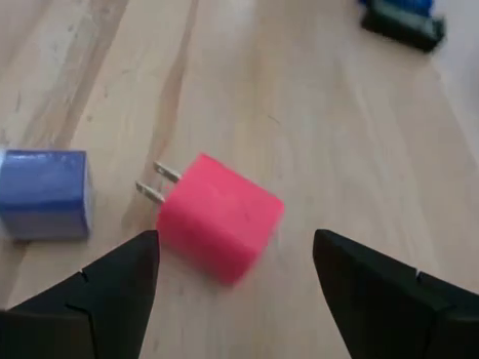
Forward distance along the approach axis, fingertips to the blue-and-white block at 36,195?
About 12 millimeters
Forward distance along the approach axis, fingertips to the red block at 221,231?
About 9 millimeters
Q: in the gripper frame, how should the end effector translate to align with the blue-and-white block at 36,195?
Left by 68 millimeters, up by 12 millimeters
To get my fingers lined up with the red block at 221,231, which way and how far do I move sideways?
Left by 4 millimeters
